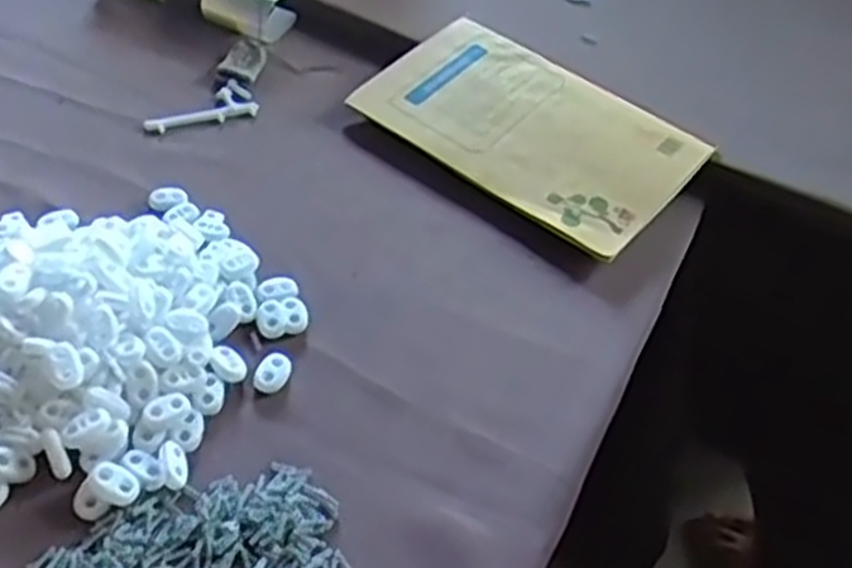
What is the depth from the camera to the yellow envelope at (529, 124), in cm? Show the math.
Opposite edges: (398, 59), (662, 211)
Physical size parallel to the image plane ≈ 20.0 cm
Apparent size = sqrt((662 - 398)^2 + (211 - 59)^2) = 305 px
Focal length ≈ 920 px
Distance = focal length * physical size / apparent size = 920 * 20.0 / 305 = 60.3 cm
